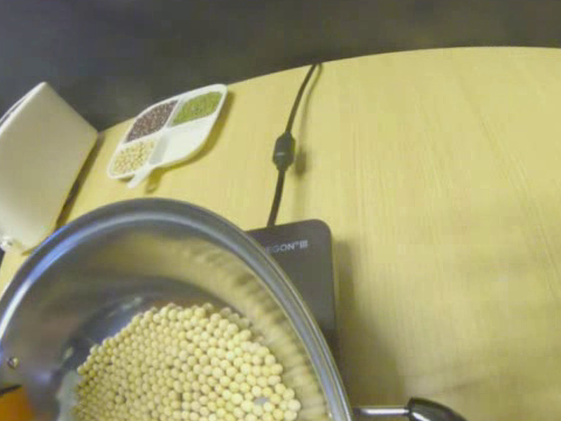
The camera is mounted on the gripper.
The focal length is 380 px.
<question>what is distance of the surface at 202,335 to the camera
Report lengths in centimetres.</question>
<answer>21 cm, roughly.</answer>
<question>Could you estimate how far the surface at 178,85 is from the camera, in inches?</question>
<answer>The camera is 19 in from the surface at 178,85.</answer>
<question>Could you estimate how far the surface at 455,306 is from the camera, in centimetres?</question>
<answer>Somewhere near 21 cm.</answer>
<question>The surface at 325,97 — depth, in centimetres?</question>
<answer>Maybe 41 cm.</answer>
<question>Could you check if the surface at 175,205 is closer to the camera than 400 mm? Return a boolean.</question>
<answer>True</answer>
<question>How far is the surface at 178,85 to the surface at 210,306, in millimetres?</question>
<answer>They're about 392 mm apart.</answer>
